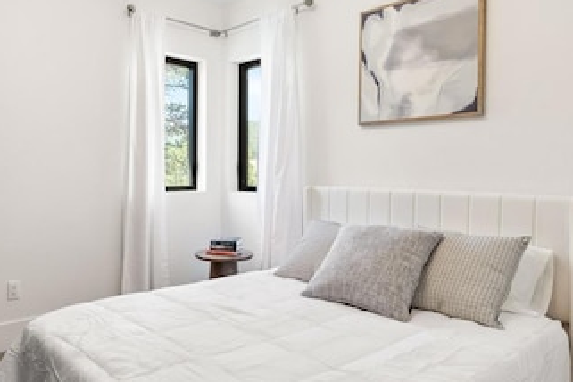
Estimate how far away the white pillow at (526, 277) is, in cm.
217.8
